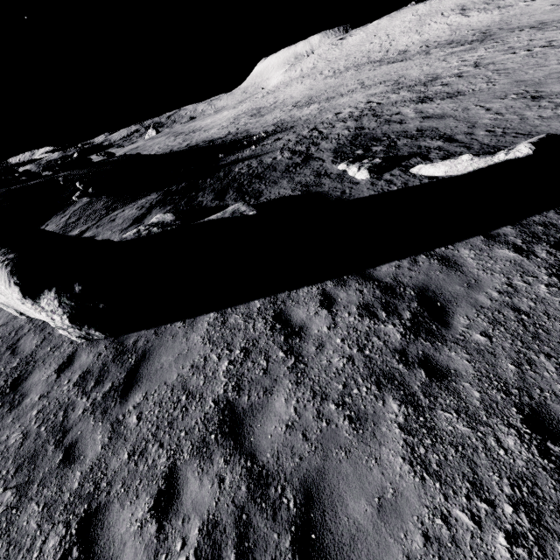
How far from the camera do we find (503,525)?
9.24 ft

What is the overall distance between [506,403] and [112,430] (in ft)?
19.3

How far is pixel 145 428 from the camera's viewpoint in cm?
454

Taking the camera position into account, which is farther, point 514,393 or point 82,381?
point 82,381

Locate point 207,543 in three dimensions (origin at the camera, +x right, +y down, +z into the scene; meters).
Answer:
(-0.83, 3.04, 3.23)

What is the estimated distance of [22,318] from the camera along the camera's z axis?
26.3 feet

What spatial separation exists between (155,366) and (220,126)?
64272mm

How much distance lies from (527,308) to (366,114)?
869 inches

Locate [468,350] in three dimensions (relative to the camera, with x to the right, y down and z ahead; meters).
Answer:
(2.93, 1.09, 4.35)

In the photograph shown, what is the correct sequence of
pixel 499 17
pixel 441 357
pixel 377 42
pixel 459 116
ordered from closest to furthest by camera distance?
1. pixel 441 357
2. pixel 459 116
3. pixel 499 17
4. pixel 377 42

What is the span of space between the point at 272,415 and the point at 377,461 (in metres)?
1.54

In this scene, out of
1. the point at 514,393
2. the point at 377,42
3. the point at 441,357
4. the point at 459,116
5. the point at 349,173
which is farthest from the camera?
the point at 377,42

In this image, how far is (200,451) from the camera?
4051 millimetres

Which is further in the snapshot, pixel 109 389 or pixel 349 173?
pixel 349 173

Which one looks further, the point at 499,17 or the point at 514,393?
the point at 499,17

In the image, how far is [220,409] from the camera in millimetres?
4496

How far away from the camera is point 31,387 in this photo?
5.82 meters

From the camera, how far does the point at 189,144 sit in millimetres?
43562

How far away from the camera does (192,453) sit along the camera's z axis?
4055mm

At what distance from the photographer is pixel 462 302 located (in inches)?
201

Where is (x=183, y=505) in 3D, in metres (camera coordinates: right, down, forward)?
(-1.24, 2.88, 3.58)

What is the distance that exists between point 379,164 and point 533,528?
37.6 feet

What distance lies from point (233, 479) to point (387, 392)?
2.44 m
